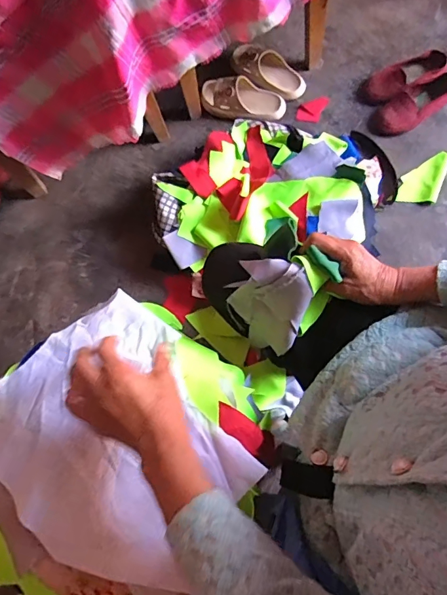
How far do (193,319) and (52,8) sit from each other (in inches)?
24.24

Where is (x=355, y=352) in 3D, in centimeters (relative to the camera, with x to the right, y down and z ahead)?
(15.1, 6.2, 47.1)

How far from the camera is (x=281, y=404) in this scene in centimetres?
87.7

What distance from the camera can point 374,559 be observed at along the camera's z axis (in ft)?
0.923

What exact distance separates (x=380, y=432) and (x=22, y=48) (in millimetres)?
841

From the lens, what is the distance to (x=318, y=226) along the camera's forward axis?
89.9 centimetres

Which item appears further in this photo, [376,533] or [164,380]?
[164,380]

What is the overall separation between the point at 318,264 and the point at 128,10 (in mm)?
544

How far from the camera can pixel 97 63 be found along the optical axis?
31.74 inches

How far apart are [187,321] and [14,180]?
55.3 centimetres

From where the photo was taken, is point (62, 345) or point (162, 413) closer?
point (162, 413)

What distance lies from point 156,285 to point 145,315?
49.5cm

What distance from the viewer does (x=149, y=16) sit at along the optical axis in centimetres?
71.4

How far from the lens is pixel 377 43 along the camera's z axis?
1.107 meters

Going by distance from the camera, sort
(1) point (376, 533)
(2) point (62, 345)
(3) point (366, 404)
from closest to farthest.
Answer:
(1) point (376, 533) < (3) point (366, 404) < (2) point (62, 345)

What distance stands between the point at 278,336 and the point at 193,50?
0.601 metres

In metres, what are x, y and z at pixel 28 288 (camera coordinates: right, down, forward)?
(-0.454, -0.021, 1.039)

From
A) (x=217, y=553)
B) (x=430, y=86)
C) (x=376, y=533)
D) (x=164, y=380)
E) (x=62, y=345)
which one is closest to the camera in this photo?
(x=376, y=533)

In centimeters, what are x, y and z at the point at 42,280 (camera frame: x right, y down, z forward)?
(-42.5, -4.0, 104.4)

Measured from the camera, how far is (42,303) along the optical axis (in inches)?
40.43

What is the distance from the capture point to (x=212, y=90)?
3.648 ft

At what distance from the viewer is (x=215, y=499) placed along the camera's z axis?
361mm

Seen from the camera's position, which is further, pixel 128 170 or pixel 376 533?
pixel 128 170
